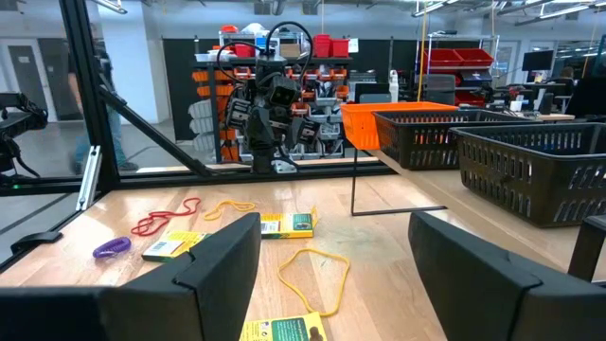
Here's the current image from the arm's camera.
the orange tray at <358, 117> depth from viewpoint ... 44cm.
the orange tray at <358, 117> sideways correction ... Right 6cm.
